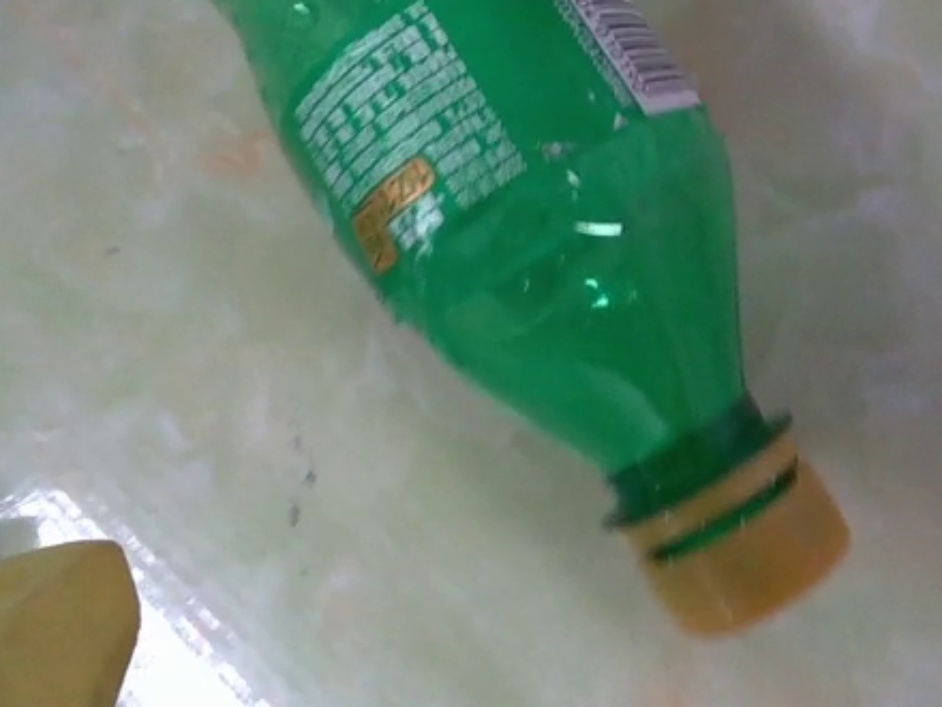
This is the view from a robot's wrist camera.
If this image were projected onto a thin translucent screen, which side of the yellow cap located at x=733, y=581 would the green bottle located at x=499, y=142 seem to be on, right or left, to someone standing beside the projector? left
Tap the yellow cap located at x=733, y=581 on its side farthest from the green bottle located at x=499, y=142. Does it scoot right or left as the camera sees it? left
